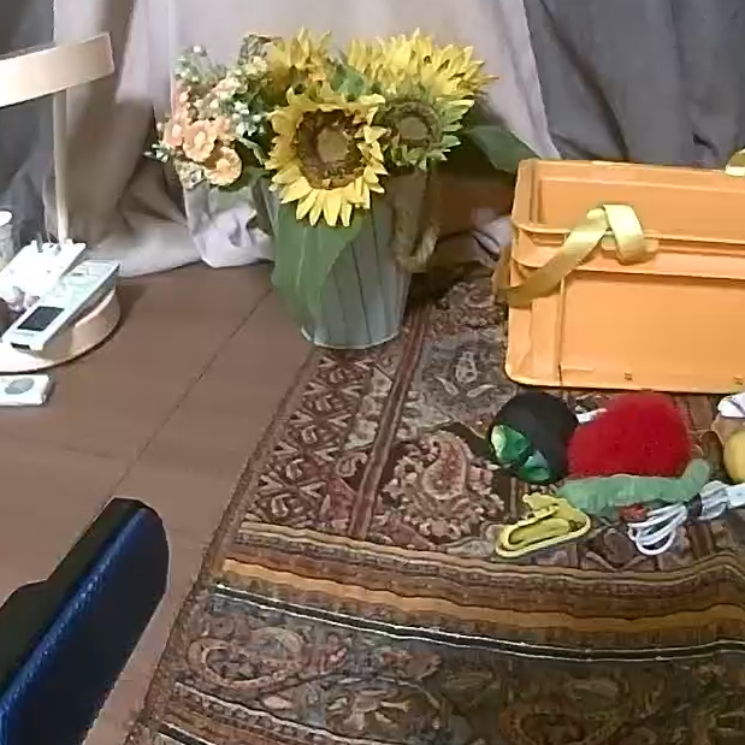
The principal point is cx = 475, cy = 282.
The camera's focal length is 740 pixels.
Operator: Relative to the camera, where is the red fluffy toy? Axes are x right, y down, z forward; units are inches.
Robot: (4.2, 3.4, 17.3)
